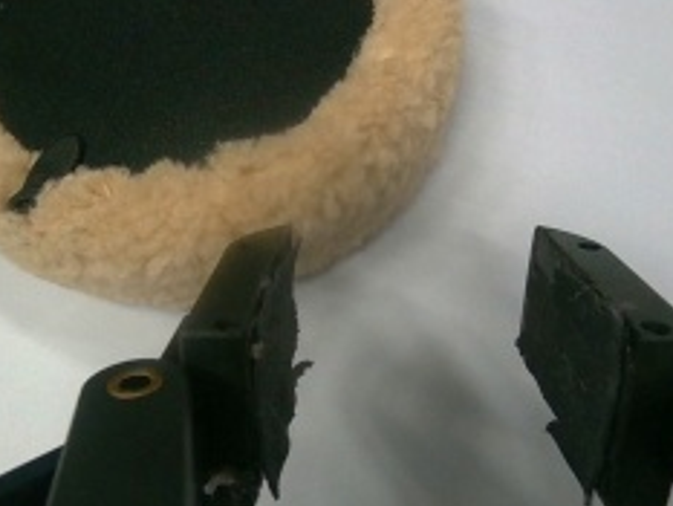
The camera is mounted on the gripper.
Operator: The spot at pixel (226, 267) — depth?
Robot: Roughly 0.09 m.
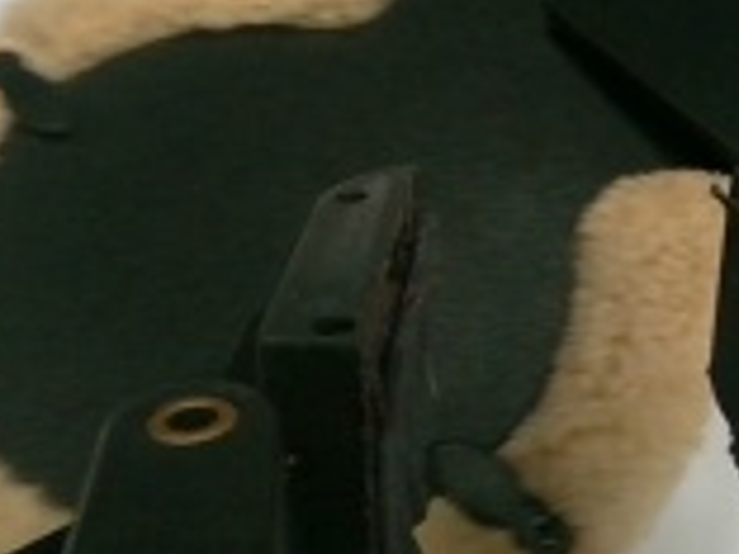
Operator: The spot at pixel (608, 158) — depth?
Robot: Roughly 0.16 m.
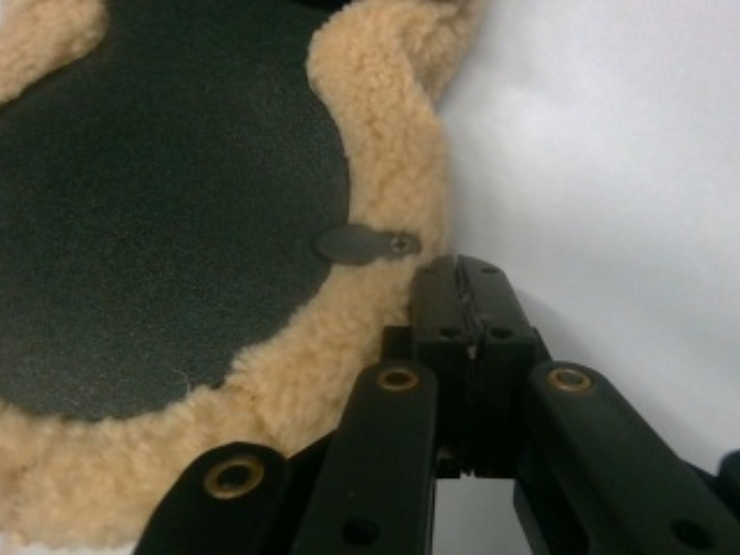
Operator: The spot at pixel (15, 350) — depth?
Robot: Roughly 0.12 m.
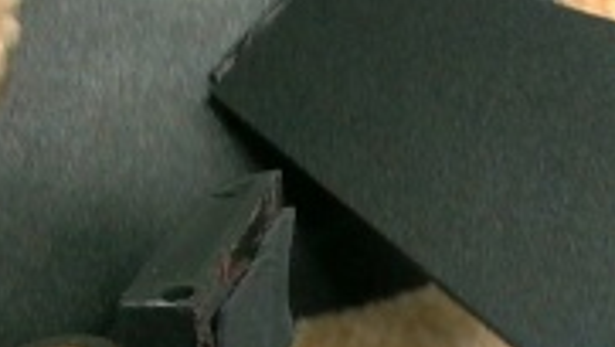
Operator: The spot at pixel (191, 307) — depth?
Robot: Roughly 0.07 m.
